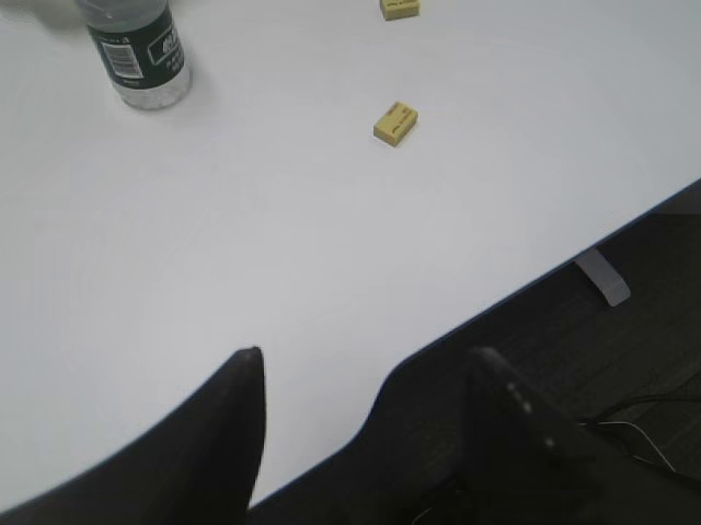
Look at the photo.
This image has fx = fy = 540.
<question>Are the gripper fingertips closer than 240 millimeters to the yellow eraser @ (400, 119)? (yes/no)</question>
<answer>No</answer>
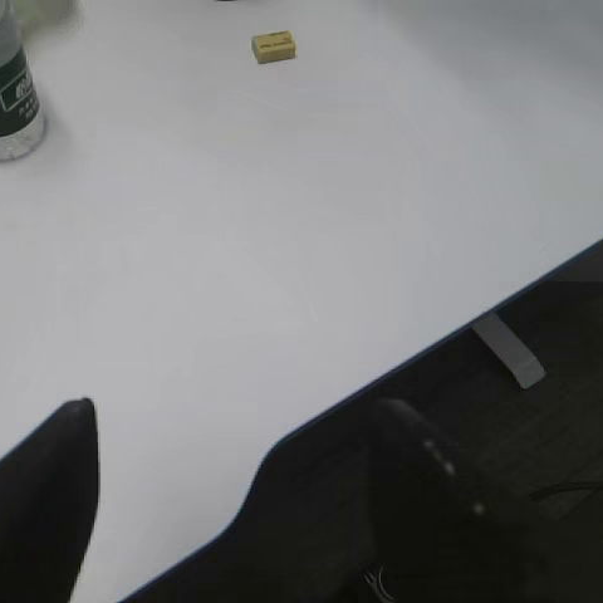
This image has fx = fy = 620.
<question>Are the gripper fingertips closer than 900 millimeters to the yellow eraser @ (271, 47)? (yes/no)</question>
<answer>Yes</answer>
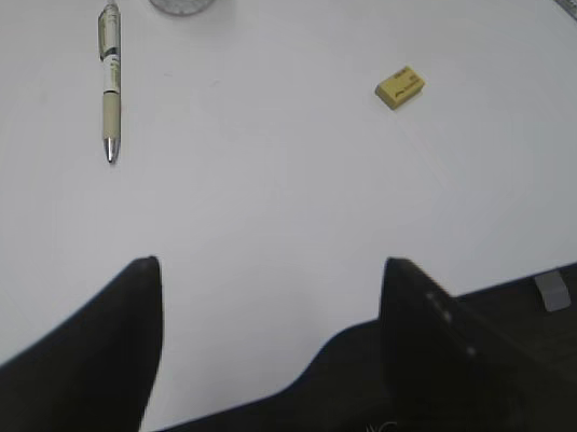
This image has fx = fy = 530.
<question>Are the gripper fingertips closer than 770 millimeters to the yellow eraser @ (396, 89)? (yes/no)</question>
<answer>Yes</answer>
